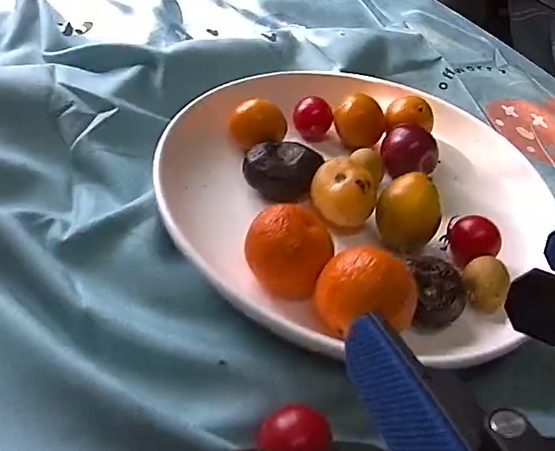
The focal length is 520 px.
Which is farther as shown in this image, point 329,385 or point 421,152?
point 421,152

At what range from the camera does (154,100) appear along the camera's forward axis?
1.194 feet

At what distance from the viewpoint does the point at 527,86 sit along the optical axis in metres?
0.48

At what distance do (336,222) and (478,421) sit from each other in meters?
0.20

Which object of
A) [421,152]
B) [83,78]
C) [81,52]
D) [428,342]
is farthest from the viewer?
[81,52]

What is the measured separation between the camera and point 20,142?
0.30m

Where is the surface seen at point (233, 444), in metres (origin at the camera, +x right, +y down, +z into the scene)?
(-0.013, 0.086, 0.191)

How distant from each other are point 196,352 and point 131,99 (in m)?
0.21

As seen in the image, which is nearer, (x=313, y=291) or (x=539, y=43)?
(x=313, y=291)

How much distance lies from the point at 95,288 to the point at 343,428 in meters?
0.13

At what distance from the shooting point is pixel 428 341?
0.805 feet

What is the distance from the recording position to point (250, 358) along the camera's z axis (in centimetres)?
22.2

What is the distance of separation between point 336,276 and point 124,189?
0.487ft

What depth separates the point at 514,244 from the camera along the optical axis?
307 mm

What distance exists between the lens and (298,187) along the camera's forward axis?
299 millimetres

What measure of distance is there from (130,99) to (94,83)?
3.2cm

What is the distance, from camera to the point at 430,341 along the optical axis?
0.803 feet

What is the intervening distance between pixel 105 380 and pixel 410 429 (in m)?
0.14

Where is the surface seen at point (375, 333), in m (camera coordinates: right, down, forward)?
(0.022, 0.023, 0.111)

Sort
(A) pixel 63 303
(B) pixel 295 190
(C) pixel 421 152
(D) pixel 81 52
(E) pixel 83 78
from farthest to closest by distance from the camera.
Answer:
(D) pixel 81 52
(E) pixel 83 78
(C) pixel 421 152
(B) pixel 295 190
(A) pixel 63 303

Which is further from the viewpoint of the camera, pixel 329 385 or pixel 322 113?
pixel 322 113

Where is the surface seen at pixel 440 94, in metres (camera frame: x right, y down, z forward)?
(0.152, -0.111, 0.443)

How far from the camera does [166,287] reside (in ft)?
0.82
